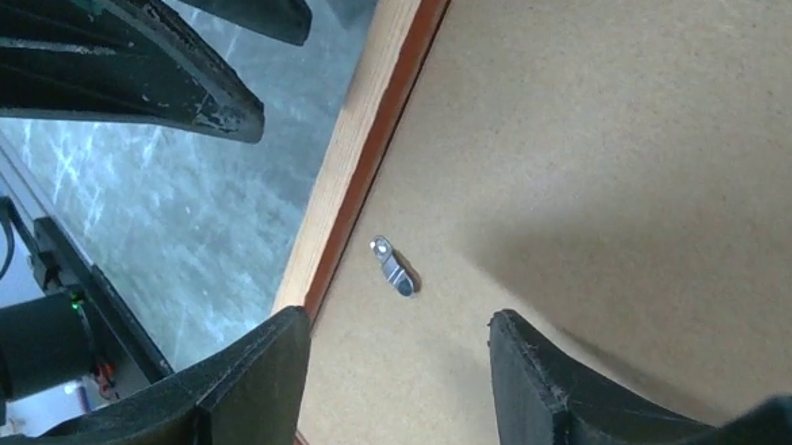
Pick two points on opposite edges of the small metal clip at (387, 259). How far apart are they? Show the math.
Physical span ≈ 2.3 cm
Edges: (372, 239), (413, 293)
Span in pixels = √((413 - 372)² + (293 - 239)²) = 68 px
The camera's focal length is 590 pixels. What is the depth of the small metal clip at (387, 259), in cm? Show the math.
Depth = focal length × physical span / span in pixels = 590 × 2.3 / 68 = 20.0 cm
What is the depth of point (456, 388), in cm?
18.9
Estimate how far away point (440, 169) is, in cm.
17.3
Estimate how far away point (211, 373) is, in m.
0.097
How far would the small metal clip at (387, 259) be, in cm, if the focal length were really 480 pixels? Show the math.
Depth = focal length × physical span / span in pixels = 480 × 2.3 / 68 = 16.2 cm
